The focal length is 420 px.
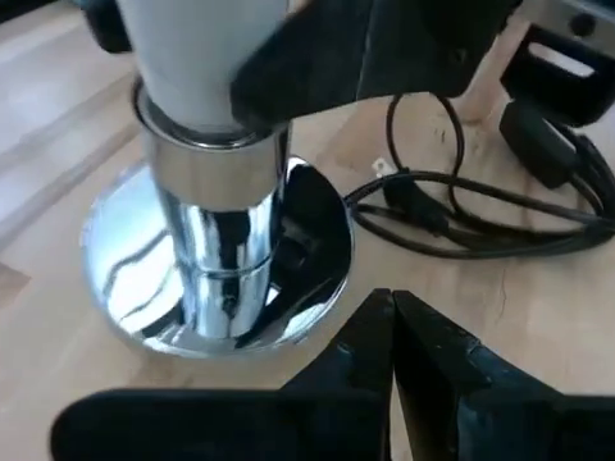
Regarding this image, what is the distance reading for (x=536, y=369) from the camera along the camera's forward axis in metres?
0.174

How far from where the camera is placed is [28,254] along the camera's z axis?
0.213 metres

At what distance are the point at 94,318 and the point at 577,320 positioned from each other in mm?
226

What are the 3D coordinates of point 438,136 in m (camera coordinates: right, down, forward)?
(0.092, -0.066, 0.284)

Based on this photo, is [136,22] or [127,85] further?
[127,85]

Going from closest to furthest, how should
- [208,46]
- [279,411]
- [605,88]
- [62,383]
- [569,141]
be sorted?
[279,411], [208,46], [605,88], [62,383], [569,141]

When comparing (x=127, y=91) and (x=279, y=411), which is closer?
(x=279, y=411)

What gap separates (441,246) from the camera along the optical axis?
22.0cm

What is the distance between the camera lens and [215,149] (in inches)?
3.97

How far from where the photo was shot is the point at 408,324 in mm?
80

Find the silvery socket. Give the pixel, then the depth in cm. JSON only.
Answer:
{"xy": [212, 250], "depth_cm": 13.6}

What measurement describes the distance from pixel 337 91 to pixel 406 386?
0.069 m

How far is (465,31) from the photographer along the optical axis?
0.110 meters

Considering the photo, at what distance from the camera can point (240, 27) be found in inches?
3.16

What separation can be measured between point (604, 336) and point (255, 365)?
0.535 ft

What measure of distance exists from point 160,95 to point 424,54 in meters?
0.069

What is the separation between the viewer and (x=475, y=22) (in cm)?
10.8

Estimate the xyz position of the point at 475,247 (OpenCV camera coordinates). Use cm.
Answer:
(9.1, 0.9, 21.8)
